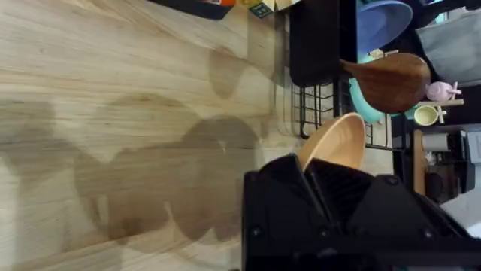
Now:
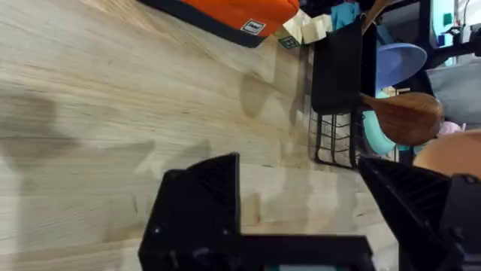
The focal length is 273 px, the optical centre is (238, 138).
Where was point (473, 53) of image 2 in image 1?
[463, 7]
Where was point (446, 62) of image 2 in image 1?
[437, 19]
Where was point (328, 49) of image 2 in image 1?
[304, 14]
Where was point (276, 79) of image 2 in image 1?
[250, 53]
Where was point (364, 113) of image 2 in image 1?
[350, 81]
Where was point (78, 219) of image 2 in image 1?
[26, 232]
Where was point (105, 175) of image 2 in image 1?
[54, 180]
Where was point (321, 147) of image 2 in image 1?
[306, 121]
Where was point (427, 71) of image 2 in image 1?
[417, 31]
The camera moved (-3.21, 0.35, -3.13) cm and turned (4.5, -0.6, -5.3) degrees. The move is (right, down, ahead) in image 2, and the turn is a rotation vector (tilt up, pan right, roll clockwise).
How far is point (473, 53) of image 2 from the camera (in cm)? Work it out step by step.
In image 1: (463, 7)
Lens distortion: small
With the camera's turn undone = (463, 7) rotated by (-4.5, 0.6, 5.3) degrees = (471, 52)
Shift in x = 471 - 473 = -2 px, too small to triangulate
Depth by eye ≈ 142.7 cm
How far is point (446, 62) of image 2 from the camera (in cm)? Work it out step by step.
In image 1: (437, 19)
Lens distortion: small
With the camera's turn undone = (437, 19) rotated by (-4.5, 0.6, 5.3) degrees = (445, 61)
Shift in x = 445 - 446 = -1 px, too small to triangulate
Depth by eye ≈ 151.0 cm
